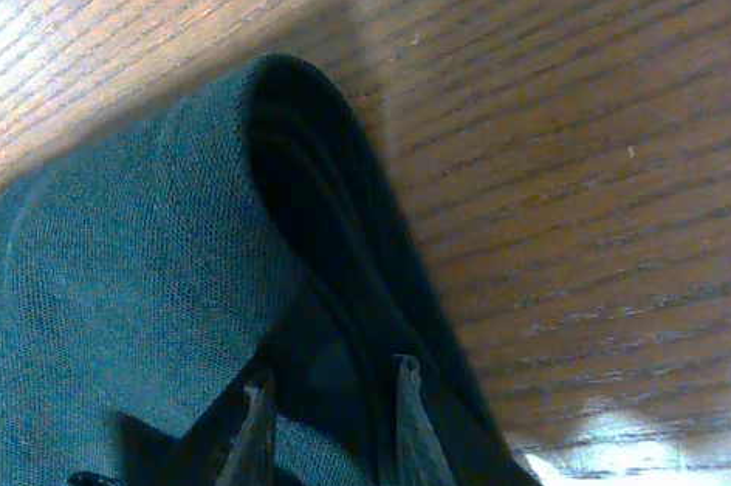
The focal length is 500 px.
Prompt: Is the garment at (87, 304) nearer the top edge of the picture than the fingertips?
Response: Yes

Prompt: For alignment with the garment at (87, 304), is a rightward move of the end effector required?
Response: No

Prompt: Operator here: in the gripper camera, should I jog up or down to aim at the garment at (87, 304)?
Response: Up

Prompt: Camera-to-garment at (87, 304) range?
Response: 102 mm

